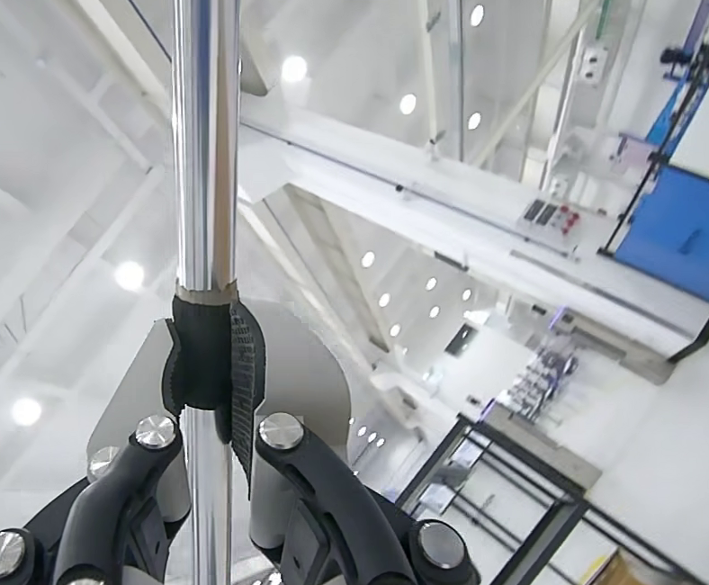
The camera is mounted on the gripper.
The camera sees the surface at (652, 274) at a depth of 15 ft.
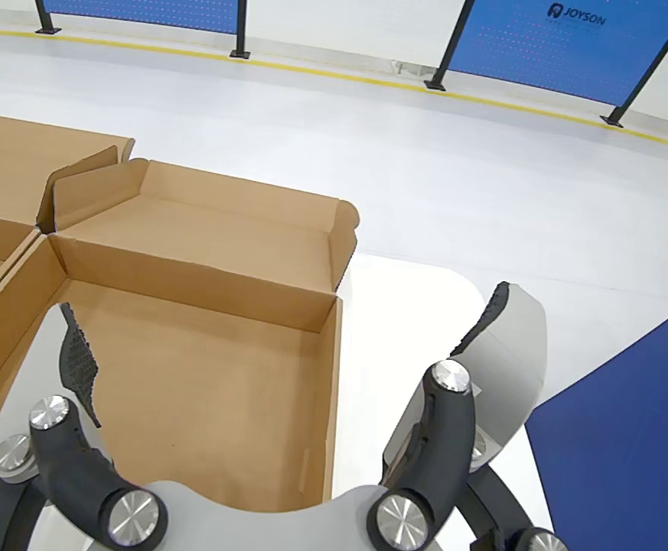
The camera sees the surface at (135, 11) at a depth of 7 ft.
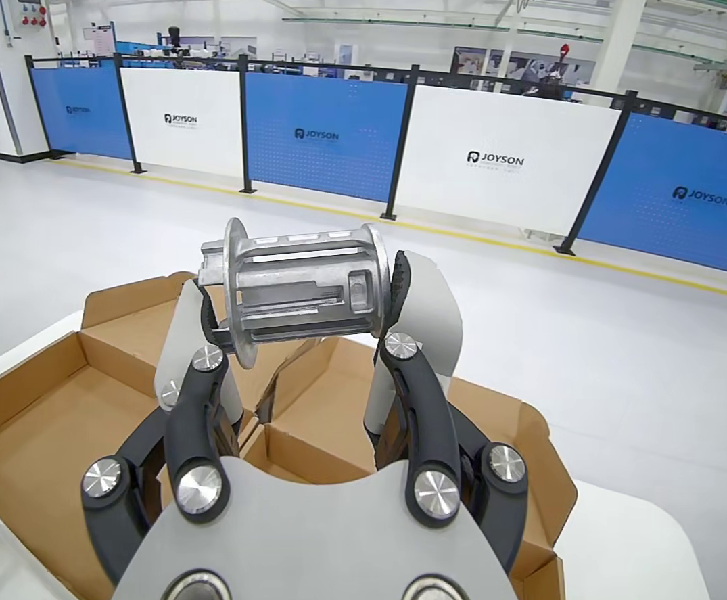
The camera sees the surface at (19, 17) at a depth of 8 ft.
